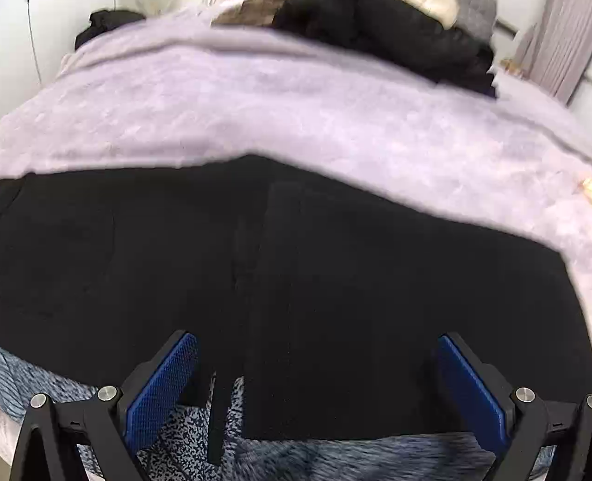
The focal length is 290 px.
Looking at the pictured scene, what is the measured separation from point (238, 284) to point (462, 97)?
482 millimetres

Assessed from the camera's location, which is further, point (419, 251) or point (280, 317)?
point (419, 251)

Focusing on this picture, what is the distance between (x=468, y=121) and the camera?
35.4 centimetres

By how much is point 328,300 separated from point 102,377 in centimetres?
12.0

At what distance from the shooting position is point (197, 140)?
0.757 ft

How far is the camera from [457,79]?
0.432 meters

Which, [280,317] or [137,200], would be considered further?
[137,200]

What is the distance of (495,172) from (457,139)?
0.069 metres

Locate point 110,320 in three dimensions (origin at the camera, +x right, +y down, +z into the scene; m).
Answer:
(-0.096, 0.040, 0.120)

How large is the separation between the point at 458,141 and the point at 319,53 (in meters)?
0.268

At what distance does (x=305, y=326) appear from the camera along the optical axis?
0.129m

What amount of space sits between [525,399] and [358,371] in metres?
0.075

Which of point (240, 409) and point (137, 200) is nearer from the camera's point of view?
point (240, 409)

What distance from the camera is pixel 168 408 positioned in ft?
0.261

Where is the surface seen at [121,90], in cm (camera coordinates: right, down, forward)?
(-24.0, -20.5, 29.7)

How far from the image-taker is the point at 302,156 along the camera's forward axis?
219mm

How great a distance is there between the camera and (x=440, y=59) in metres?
0.382

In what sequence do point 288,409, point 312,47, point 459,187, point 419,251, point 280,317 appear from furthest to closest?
point 312,47 > point 459,187 > point 419,251 > point 280,317 > point 288,409

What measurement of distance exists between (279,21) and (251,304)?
51.0 centimetres

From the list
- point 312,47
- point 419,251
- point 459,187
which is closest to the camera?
point 419,251

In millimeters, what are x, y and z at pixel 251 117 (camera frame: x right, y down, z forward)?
(-41, -109, 236)

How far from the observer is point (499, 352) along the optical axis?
13.1cm

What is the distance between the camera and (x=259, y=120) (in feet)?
0.772
